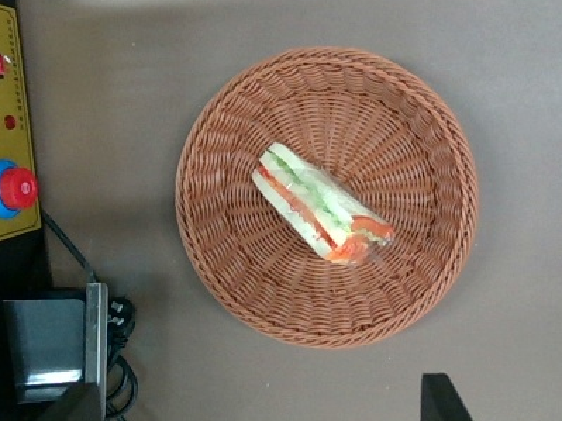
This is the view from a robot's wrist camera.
**Pixel (378, 134) — depth? [centimetres] Leave out the unit.**
54.4

**Which has the larger distance to the camera, pixel (173, 404) or pixel (476, 130)?**
pixel (173, 404)

**What's the camera depth reading for pixel (330, 31)? [centimetres] Leave out the unit.**
55.1

**From where this photo was taken, how far away is pixel (319, 45)? [centimetres] Leave out the unit.**
55.5

**What's the depth of pixel (528, 76) in this frame? [centimetres] Leave out the unit.**
52.2

**Does pixel (414, 156) lie beyond 70 centimetres of the camera? Reply YES or NO.**
NO

